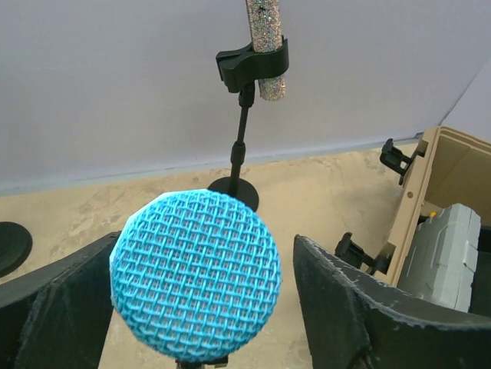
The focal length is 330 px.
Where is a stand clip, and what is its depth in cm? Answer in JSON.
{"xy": [245, 65], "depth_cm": 43.6}
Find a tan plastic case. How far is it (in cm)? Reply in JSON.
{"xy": [464, 172], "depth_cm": 61.5}
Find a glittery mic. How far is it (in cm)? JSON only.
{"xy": [261, 26], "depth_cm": 41.0}
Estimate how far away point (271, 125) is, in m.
0.726
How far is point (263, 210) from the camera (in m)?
0.664
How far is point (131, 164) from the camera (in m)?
0.702
